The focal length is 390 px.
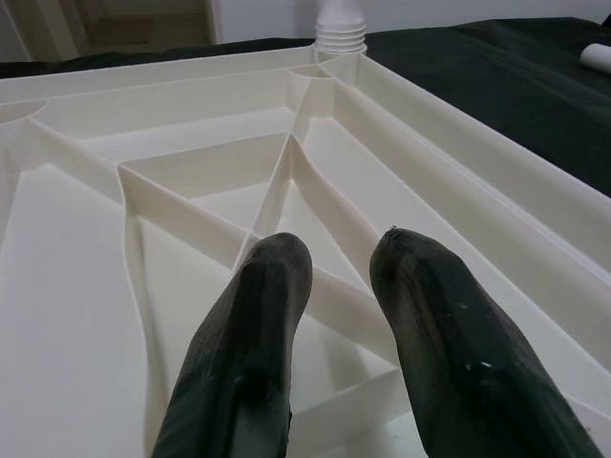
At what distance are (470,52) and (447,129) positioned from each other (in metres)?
0.28

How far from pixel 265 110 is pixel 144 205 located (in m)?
0.15

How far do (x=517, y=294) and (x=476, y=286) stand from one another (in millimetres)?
107

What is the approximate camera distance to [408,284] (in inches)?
2.96

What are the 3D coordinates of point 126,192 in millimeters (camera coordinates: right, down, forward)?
(-94, -19, 199)

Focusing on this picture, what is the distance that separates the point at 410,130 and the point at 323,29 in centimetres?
15.4

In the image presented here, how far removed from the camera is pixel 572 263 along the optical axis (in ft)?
0.49

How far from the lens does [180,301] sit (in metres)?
0.15

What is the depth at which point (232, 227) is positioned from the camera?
173mm

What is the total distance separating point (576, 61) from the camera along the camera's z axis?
1.518 feet

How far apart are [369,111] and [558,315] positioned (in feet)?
0.56

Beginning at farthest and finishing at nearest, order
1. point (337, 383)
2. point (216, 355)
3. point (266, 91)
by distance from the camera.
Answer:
1. point (266, 91)
2. point (337, 383)
3. point (216, 355)

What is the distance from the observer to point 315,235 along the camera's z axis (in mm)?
186

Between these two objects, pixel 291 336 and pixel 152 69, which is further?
pixel 152 69

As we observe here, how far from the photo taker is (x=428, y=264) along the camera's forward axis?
0.07 m

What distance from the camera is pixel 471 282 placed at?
0.229ft

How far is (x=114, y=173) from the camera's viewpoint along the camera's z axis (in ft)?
0.68

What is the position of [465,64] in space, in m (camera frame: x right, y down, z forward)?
(0.173, -0.182, 0.420)

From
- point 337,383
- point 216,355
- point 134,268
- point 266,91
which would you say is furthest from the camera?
point 266,91

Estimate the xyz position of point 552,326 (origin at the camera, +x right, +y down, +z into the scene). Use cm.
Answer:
(9.4, 3.8, 14.7)

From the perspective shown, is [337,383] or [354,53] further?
[354,53]

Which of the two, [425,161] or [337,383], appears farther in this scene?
[425,161]

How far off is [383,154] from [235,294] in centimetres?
19.5
